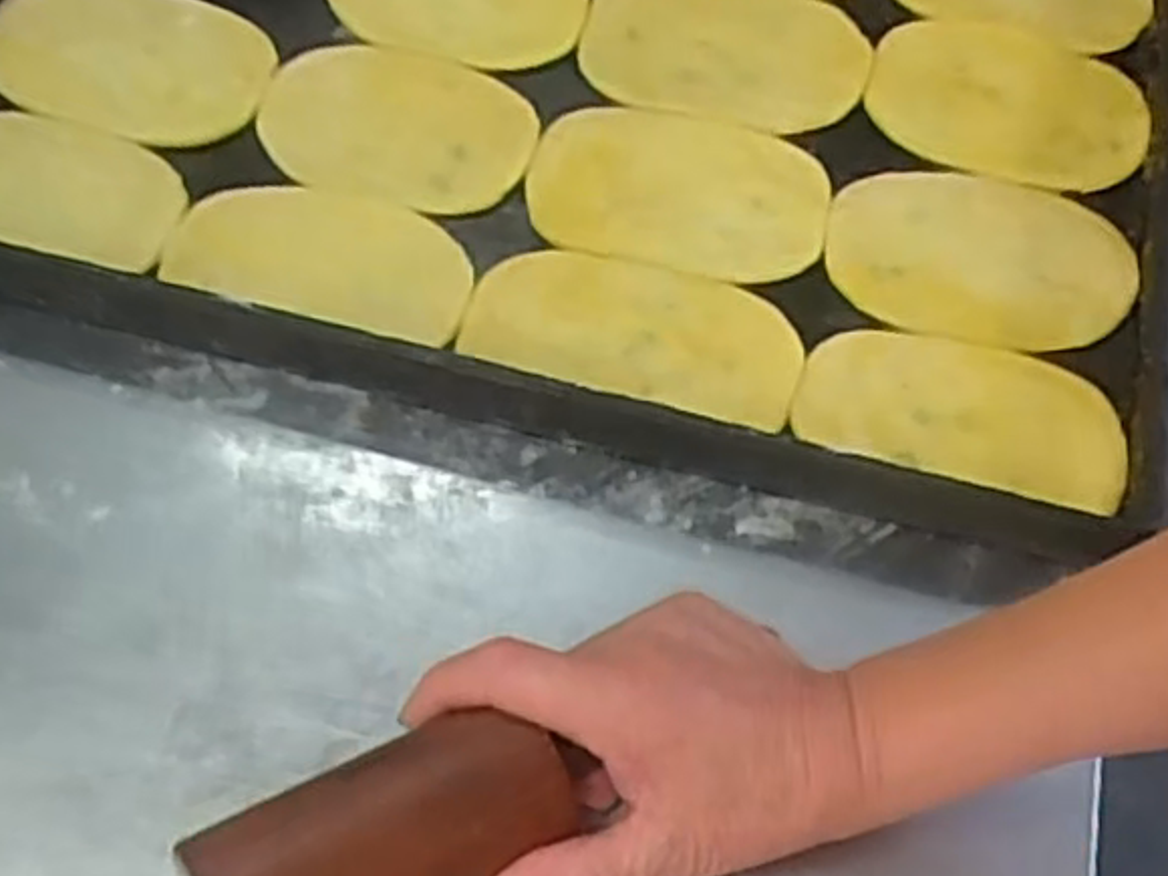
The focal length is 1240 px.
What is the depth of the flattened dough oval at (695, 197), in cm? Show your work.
Edge pixels: (531, 163), (827, 224)
Actual span: about 14.5 cm
Span in pixels = sqrt((827 - 531)^2 + (224 - 163)^2) = 302 px
Depth = focal length * actual span / span in pixels = 1240 * 14.5 / 302 = 59.5 cm
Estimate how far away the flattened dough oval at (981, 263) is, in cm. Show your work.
Edge pixels: (825, 231), (1138, 289)
Actual span: about 15.2 cm
Span in pixels = sqrt((1138 - 825)^2 + (289 - 231)^2) = 318 px
Depth = focal length * actual span / span in pixels = 1240 * 15.2 / 318 = 59.3 cm
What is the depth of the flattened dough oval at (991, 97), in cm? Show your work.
Edge pixels: (870, 73), (1150, 136)
Actual span: about 14.6 cm
Span in pixels = sqrt((1150 - 870)^2 + (136 - 73)^2) = 287 px
Depth = focal length * actual span / span in pixels = 1240 * 14.6 / 287 = 63.1 cm
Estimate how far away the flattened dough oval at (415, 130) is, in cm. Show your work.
Edge pixels: (265, 96), (530, 161)
Actual span: about 13.2 cm
Span in pixels = sqrt((530 - 265)^2 + (161 - 96)^2) = 273 px
Depth = focal length * actual span / span in pixels = 1240 * 13.2 / 273 = 60.0 cm
